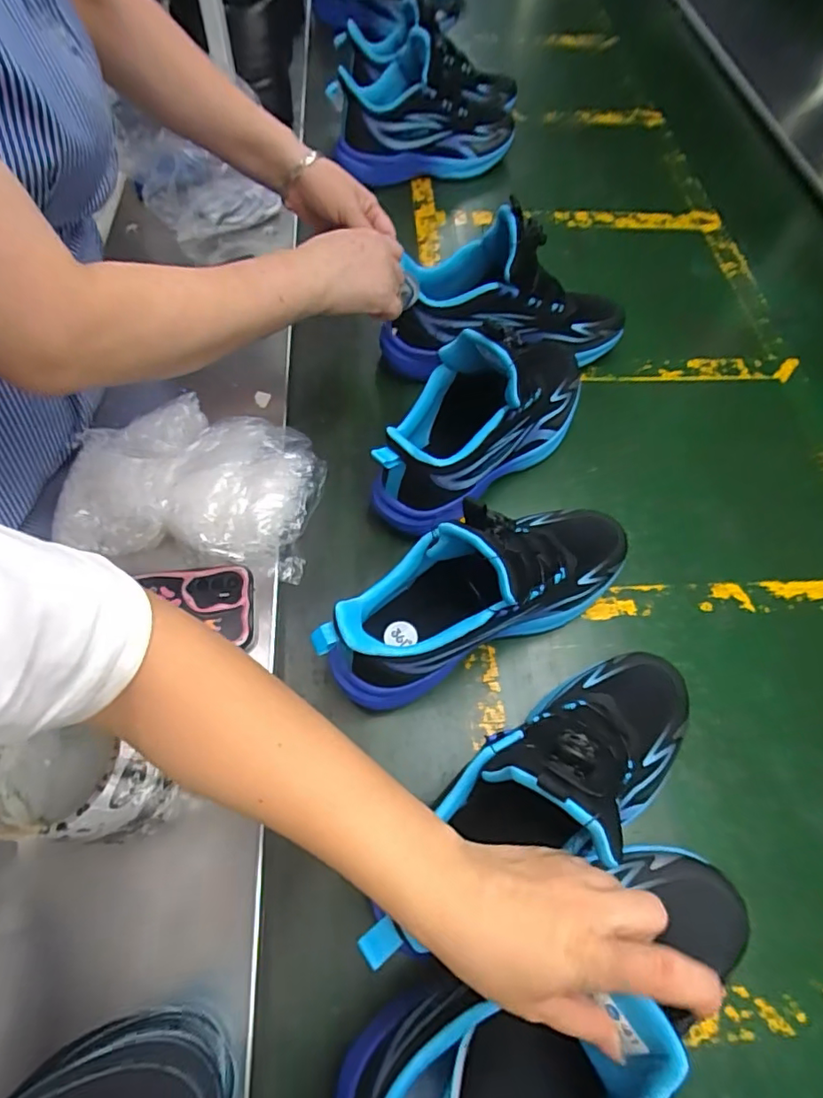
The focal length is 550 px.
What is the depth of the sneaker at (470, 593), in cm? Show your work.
Edge pixels: (327, 667), (616, 520)
Physical size parallel to the image plane: about 25.5 cm
Size in the image = sqrt((616 - 327)^2 + (667 - 520)^2) = 324 px
Depth = focal length * physical size / size in the image = 550 * 25.5 / 324 = 43.3 cm
